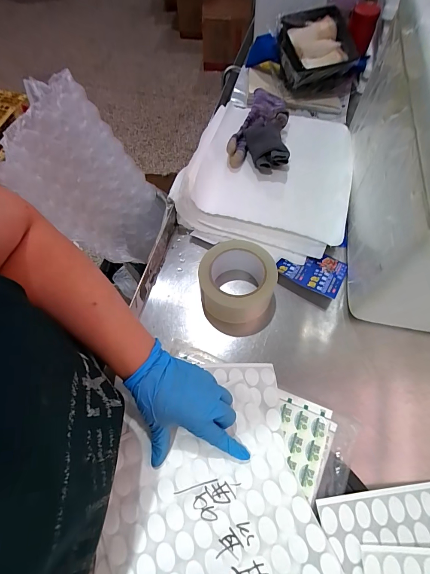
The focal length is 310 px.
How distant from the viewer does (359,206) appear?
1.609 ft

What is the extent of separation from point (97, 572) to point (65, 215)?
422mm

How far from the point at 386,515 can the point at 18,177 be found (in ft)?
1.872

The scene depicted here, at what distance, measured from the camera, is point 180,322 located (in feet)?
1.527

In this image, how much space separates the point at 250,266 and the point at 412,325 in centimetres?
25.0

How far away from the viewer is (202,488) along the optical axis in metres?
0.340

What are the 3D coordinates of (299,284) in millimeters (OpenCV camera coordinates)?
(133, -4, 482)

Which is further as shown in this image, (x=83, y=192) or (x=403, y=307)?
(x=83, y=192)

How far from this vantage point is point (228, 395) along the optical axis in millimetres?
364

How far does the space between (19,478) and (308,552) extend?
0.974ft

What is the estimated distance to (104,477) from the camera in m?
0.248

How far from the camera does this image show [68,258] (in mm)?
315

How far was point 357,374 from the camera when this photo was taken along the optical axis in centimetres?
43.0

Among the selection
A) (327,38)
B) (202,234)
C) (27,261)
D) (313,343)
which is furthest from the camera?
(327,38)

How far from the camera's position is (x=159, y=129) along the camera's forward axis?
1.886 metres

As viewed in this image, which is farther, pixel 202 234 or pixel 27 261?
pixel 202 234

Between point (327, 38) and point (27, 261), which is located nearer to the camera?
point (27, 261)

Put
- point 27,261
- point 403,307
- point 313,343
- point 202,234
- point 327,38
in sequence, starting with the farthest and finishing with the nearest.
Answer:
point 327,38, point 202,234, point 313,343, point 403,307, point 27,261

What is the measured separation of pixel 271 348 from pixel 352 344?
0.120m

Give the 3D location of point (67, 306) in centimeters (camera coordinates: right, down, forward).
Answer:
(-14.7, 1.9, 30.4)

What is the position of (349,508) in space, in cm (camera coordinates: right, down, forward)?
(14.9, 24.5, 33.8)

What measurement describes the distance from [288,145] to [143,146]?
1592 mm

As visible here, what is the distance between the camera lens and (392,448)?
38.9 centimetres
